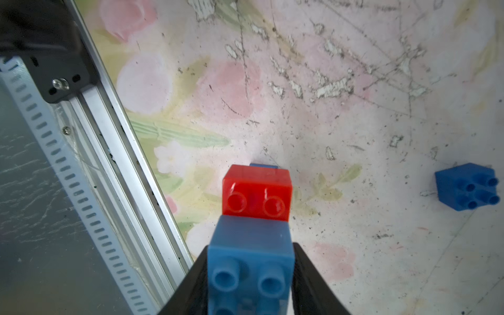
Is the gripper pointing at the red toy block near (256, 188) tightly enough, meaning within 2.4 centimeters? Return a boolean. false
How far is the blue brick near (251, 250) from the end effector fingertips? 3.3 centimeters
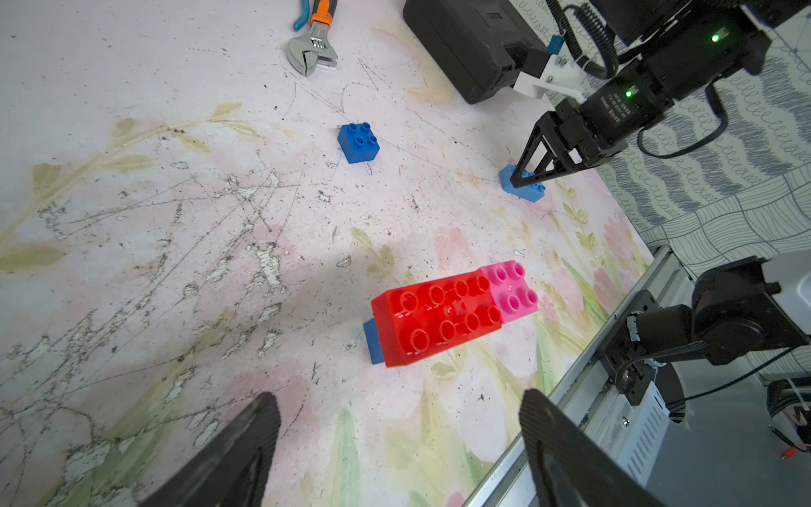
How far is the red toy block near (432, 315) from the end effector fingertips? 4.9 centimeters
